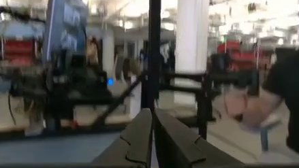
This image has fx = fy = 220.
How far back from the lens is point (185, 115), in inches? 38 inches
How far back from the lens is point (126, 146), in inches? 3 inches
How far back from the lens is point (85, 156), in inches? 23 inches
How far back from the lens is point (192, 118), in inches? 37 inches
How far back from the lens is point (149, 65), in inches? 32 inches
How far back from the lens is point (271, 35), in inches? 191 inches
